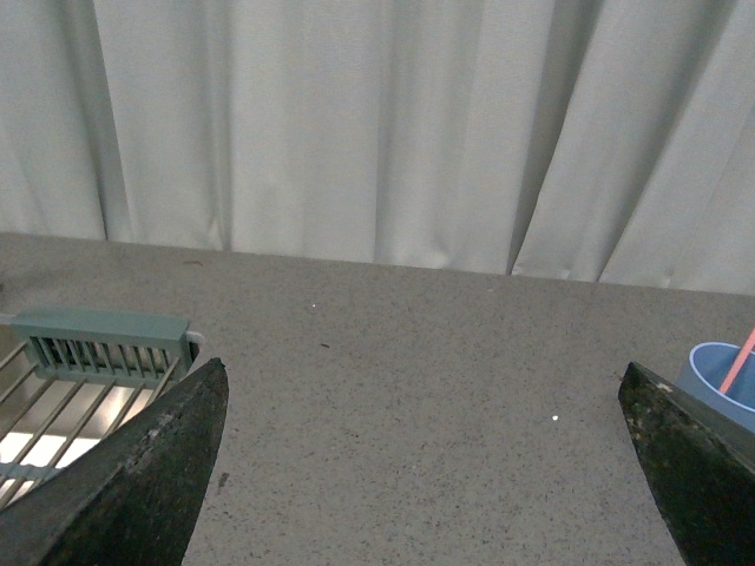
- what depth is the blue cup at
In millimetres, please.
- About 399 mm
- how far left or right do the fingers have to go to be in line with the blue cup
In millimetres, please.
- Right: 278 mm
